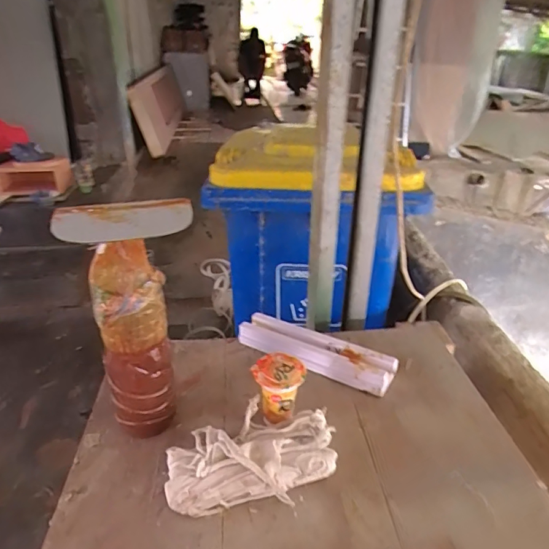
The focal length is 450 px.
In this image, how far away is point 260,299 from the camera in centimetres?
135.2

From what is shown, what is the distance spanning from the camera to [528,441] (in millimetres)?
987

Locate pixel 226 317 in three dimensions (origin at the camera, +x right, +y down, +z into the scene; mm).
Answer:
(-249, 227, 2340)

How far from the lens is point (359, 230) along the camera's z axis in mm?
827

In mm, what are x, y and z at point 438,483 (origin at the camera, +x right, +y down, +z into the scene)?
(208, 266, 567)

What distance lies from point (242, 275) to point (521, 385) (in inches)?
30.37

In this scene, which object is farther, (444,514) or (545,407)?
(545,407)

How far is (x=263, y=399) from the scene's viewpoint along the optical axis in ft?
2.042

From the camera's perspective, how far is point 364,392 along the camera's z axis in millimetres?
708

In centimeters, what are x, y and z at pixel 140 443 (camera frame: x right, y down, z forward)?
(-18.5, 23.4, 61.9)

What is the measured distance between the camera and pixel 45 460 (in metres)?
1.551

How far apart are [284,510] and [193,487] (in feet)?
0.369

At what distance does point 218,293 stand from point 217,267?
0.291 metres

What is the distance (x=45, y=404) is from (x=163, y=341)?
1653mm

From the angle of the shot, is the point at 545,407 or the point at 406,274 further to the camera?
the point at 406,274

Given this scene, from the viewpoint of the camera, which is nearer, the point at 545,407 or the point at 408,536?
the point at 408,536

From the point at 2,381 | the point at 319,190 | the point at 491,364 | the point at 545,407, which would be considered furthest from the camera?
the point at 2,381

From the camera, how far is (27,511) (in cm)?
139.2

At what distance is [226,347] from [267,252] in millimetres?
479

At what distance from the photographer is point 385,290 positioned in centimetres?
131.8

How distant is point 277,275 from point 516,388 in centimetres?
65.8

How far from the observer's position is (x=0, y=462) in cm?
152.3

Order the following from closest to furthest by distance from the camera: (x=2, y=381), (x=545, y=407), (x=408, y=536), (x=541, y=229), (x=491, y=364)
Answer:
(x=408, y=536), (x=545, y=407), (x=491, y=364), (x=2, y=381), (x=541, y=229)
